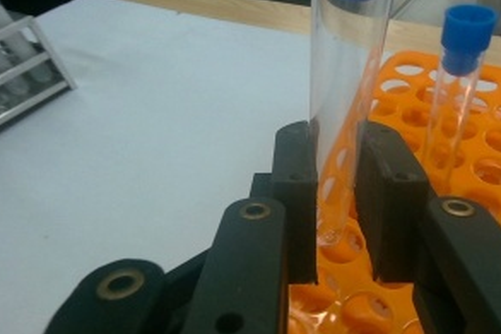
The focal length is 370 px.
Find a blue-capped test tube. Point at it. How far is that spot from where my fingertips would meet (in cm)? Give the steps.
Where the fingertips would meet: pixel (336, 179), depth ≈ 11.2 cm
Blue-capped test tube: pixel (469, 19), depth ≈ 12.2 cm
Forward = object depth − fingertip depth = 12.2 − 11.2 = 1.0 cm
Right of the fingertips ≈ 4.4 cm
Down from the fingertips ≈ -5.2 cm
Total distance = √(forward² + right² + down²) = √(1.0² + 4.4² + (-5.2)²) = 6.9 cm
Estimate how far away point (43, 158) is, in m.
0.293
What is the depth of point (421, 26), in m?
0.413
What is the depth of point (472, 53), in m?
0.122
